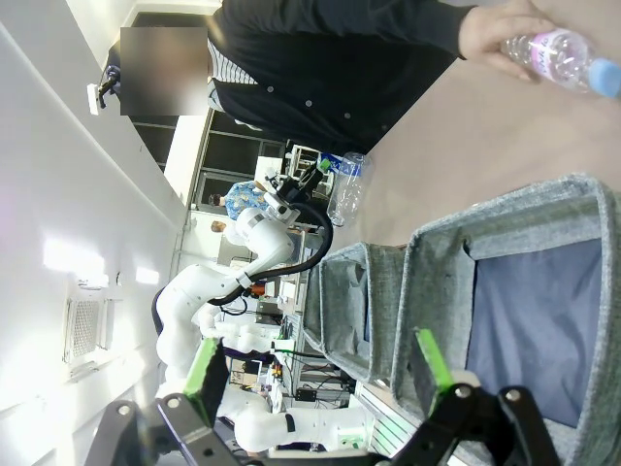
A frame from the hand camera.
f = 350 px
Does the camera see point [181, 232] at a greater distance than point [577, 115]? (yes/no)
yes
Camera-to-point [533, 195] range?
about 22.8cm
Range to point [346, 336]?
about 76.6cm
Estimate the real-world distance between point [533, 195] and point [495, 78].
about 26.6cm
Calculate the distance from point [181, 232] to point [18, 212].
about 374.7cm
What's the distance to point [495, 78] from the camera position?
about 39.8cm
Tell me the distance from the viewpoint to point [18, 212].
about 167.3cm
I'm checking: point [286, 357] further than 300cm from the camera? (yes/no)
no
